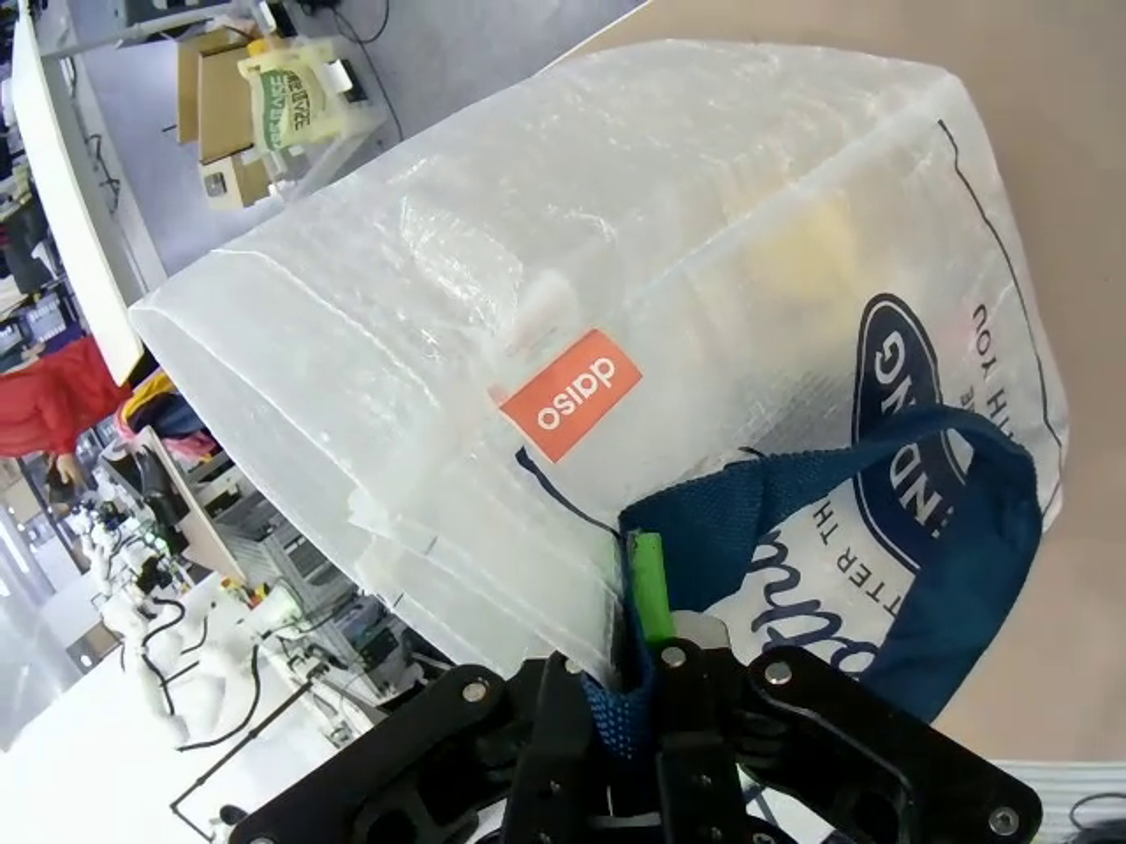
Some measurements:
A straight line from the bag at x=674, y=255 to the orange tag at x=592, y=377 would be 0.03 meters long.
